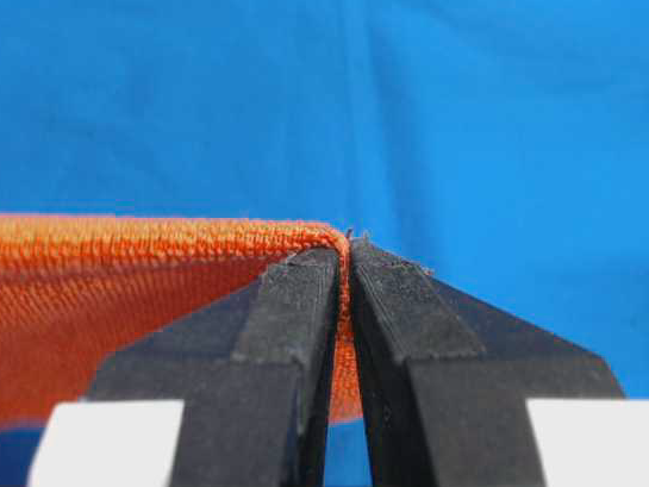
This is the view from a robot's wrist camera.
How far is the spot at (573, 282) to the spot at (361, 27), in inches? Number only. 6.1
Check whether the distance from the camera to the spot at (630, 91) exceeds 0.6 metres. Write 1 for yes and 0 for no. 0
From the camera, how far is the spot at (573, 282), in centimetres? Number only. 31.9
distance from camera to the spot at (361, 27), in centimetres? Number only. 36.2
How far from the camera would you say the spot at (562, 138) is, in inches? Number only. 13.6
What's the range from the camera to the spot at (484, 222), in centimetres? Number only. 32.7
